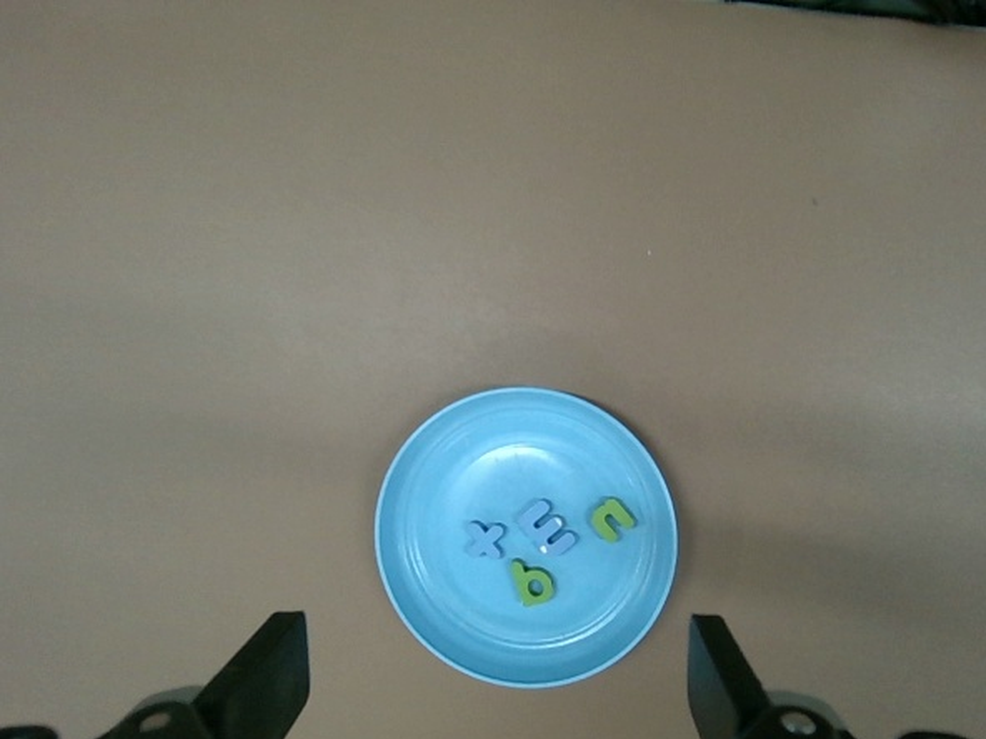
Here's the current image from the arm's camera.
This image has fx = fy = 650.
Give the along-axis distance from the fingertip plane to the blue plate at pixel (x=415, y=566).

27.4 centimeters

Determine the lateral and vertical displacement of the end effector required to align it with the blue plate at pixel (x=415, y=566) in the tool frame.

7.5 centimeters left; 7.2 centimeters down

